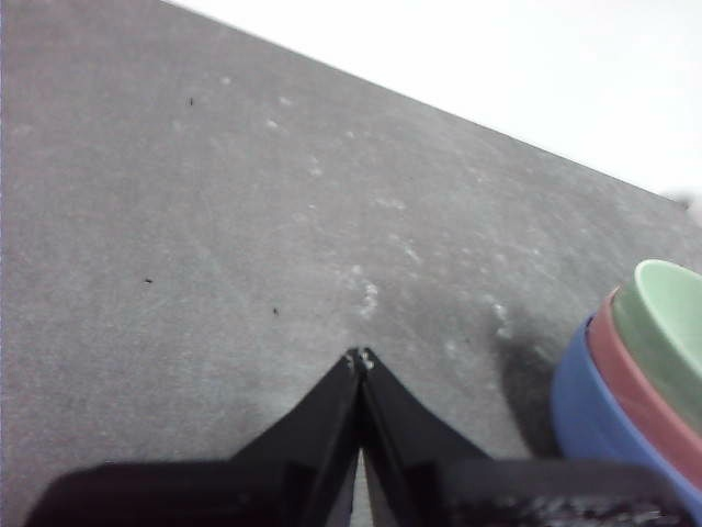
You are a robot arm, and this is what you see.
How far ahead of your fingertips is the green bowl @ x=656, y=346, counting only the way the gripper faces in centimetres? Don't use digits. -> Nine centimetres.
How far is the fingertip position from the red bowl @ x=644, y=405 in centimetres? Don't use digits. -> Seventeen centimetres.
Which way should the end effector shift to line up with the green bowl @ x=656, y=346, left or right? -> Right.
